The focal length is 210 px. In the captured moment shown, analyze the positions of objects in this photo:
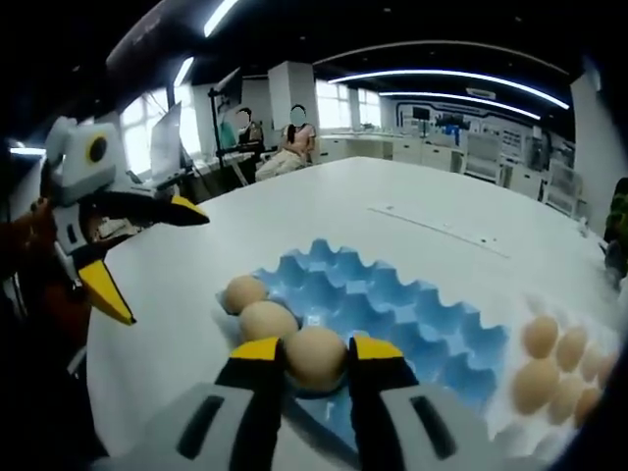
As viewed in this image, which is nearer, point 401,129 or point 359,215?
point 359,215

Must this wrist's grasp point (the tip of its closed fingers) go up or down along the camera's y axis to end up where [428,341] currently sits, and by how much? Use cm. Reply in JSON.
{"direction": "down", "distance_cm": 1.9}

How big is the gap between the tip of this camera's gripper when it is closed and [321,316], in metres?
0.025

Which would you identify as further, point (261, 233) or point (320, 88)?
point (320, 88)

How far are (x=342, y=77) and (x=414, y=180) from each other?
5682 mm

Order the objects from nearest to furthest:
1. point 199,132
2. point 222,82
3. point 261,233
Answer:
point 261,233
point 222,82
point 199,132

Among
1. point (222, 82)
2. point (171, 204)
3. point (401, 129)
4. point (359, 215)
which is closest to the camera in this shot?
point (171, 204)

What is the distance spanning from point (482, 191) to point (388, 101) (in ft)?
23.675

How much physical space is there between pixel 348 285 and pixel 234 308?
102mm

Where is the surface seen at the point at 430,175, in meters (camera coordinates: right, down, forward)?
(0.428, -0.257, 0.664)

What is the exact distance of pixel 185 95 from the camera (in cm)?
277.4

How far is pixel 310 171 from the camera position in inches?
30.64

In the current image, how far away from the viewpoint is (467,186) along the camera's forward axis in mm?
546

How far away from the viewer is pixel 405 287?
0.182 metres

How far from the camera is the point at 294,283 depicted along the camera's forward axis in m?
0.211

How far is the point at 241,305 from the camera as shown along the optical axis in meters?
0.158

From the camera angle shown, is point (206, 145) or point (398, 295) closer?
point (398, 295)

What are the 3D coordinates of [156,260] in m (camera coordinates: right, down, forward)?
(-0.305, 0.033, 0.305)

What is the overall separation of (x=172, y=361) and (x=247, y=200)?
45.8cm

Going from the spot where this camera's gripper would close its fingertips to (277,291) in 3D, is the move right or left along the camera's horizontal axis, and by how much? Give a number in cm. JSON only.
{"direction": "left", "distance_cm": 4.6}

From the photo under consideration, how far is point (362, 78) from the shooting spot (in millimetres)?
4583

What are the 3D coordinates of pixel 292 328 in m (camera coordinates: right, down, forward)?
(-0.017, 0.061, 0.138)

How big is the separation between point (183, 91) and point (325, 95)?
3.697 m

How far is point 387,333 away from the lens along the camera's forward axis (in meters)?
0.140

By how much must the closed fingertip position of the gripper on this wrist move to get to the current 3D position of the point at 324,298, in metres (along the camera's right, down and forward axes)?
(-0.004, -0.004, 0.058)

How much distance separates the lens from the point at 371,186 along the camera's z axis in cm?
54.6

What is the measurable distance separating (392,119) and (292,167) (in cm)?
588.5
